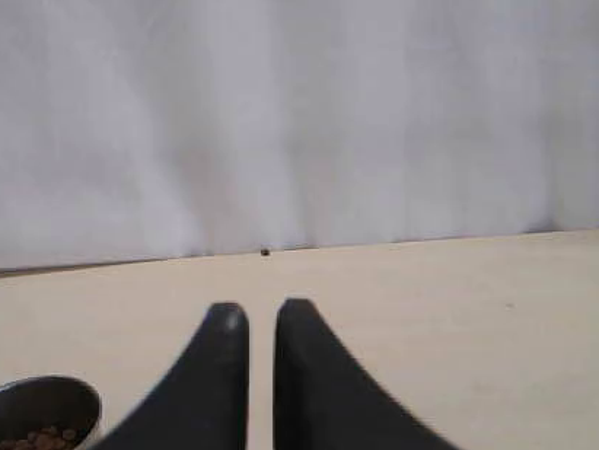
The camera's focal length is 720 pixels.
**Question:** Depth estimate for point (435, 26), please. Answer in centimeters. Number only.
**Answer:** 64.1

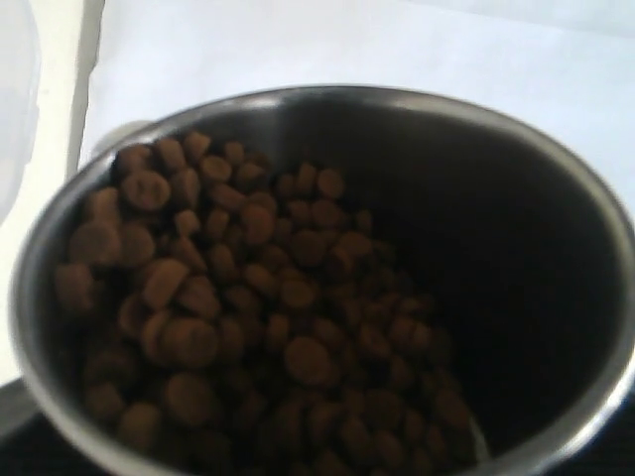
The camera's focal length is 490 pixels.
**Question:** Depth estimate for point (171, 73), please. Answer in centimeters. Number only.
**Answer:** 38.6

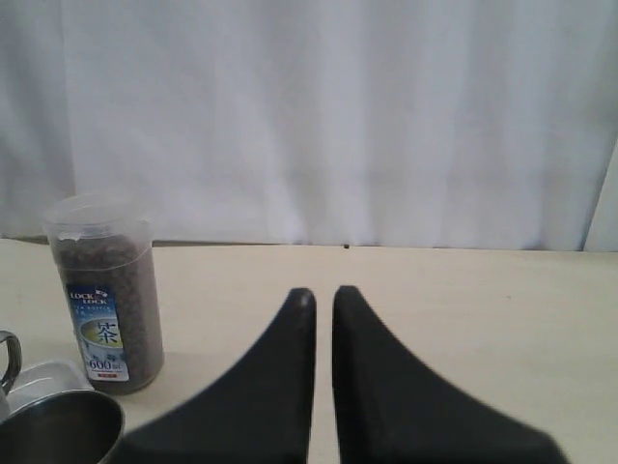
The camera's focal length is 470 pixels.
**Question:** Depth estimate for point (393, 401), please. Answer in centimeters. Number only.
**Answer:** 6.6

